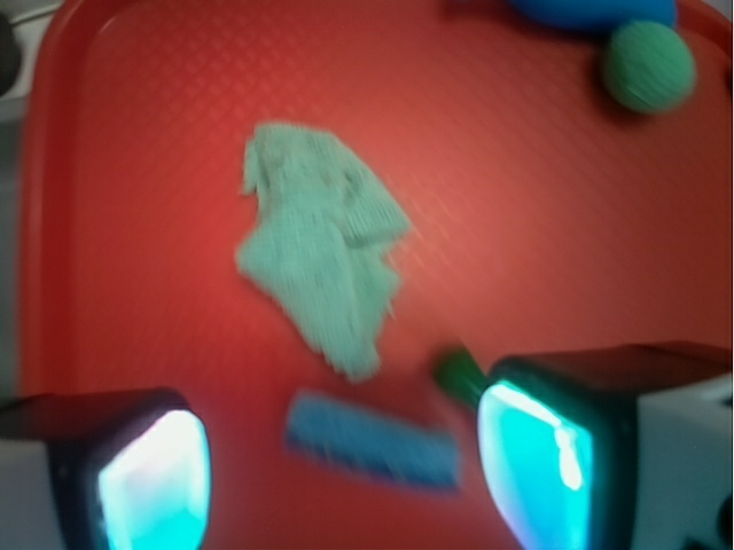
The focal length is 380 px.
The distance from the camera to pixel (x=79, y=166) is 0.160m.
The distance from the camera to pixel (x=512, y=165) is 0.161m.
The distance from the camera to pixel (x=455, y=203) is 0.160m.
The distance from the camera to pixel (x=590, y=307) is 0.160m.
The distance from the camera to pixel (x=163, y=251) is 0.159m.
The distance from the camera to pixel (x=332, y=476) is 0.156m.
